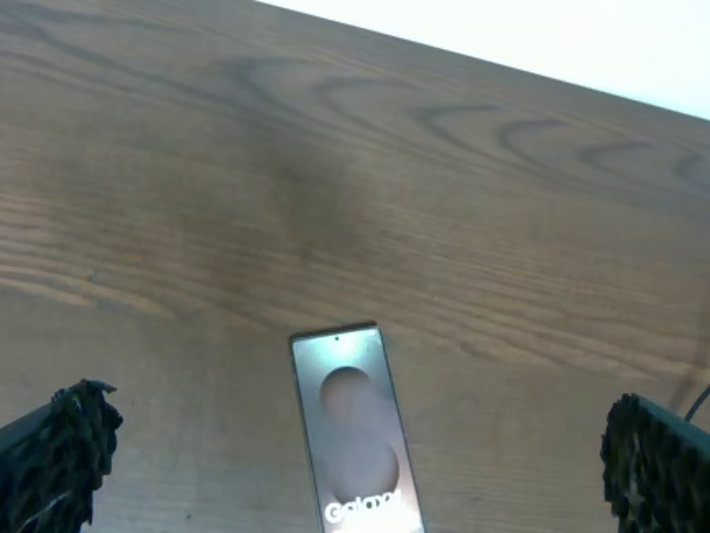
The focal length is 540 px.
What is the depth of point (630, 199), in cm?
59.6
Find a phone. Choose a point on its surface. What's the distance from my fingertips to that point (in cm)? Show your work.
Where the fingertips would meet: at (353, 426), depth ≈ 9.5 cm
Phone: at (345, 392), depth ≈ 42.8 cm
Forward = object depth - fingertip depth = 42.8 - 9.5 = 33.3 cm
Right of the fingertips ≈ -1.0 cm
Down from the fingertips ≈ 9.0 cm
Total distance = sqrt(forward^2 + right^2 + down^2) = sqrt(33.3^2 + (-1.0)^2 + 9.0^2) = 34.5 cm
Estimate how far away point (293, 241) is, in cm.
46.9
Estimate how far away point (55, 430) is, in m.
0.085
